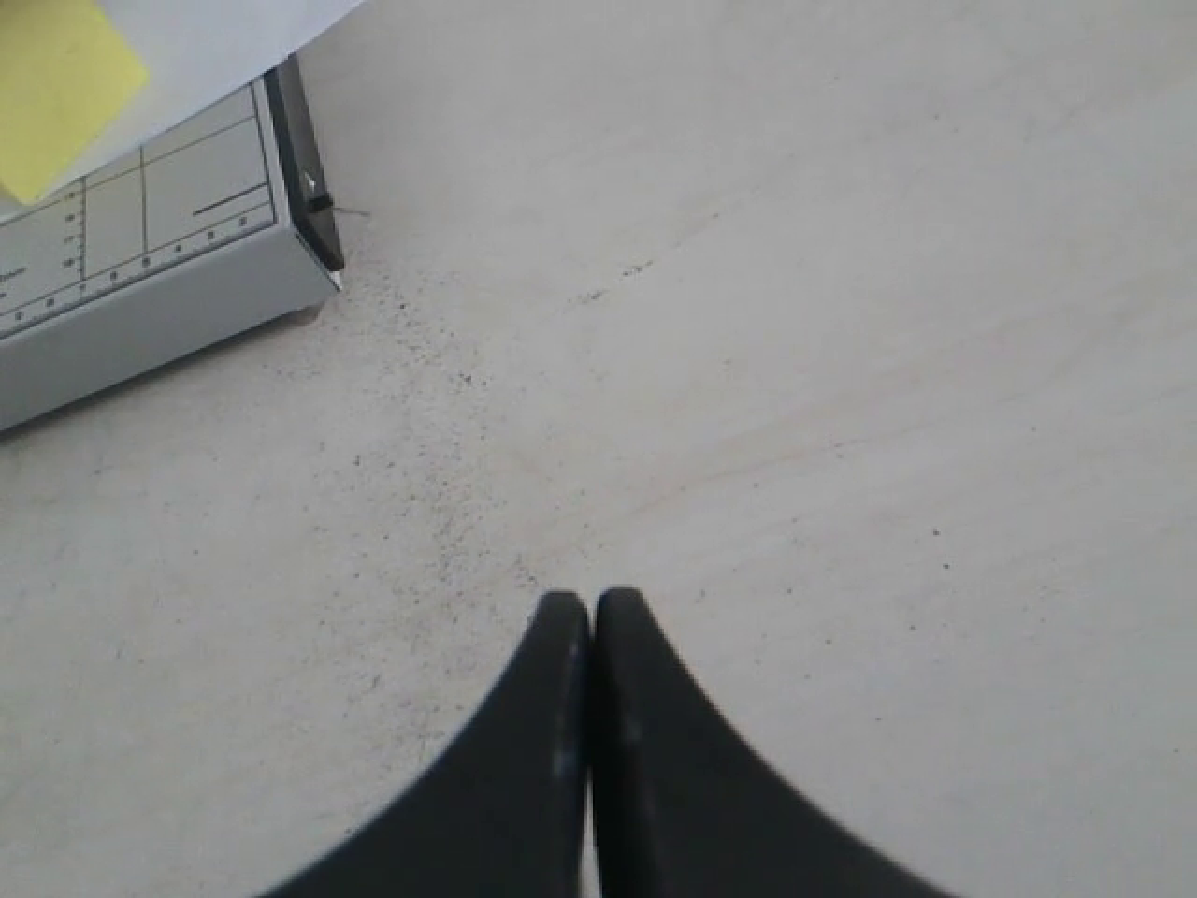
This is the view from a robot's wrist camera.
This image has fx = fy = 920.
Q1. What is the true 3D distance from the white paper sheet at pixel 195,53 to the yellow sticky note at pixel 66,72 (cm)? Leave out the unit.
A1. 4.1

